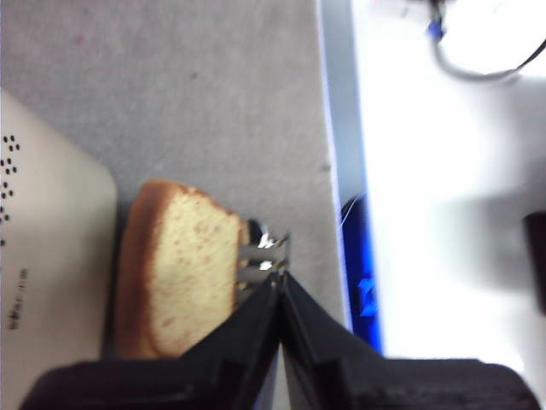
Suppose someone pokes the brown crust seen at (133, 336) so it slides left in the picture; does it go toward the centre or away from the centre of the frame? away from the centre
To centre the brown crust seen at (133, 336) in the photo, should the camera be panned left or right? left
